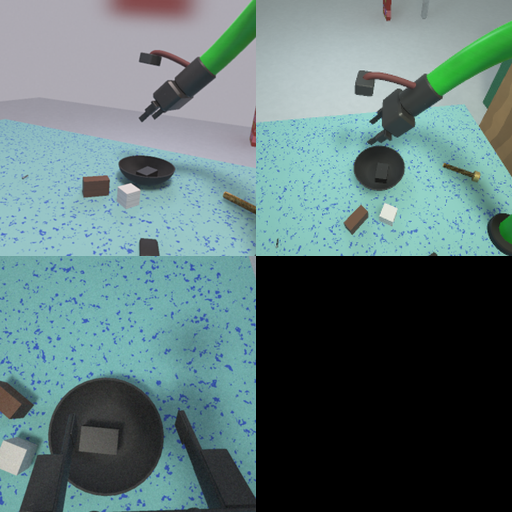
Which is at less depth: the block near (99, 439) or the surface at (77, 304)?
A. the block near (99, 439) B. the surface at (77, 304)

A. the block near (99, 439)

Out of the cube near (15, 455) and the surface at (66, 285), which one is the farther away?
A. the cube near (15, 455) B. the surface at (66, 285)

B. the surface at (66, 285)

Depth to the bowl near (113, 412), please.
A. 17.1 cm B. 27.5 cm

B. 27.5 cm

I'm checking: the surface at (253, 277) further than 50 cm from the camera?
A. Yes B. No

B. No

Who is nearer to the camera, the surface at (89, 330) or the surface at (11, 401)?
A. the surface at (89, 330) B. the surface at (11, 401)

B. the surface at (11, 401)

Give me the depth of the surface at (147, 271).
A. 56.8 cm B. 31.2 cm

B. 31.2 cm

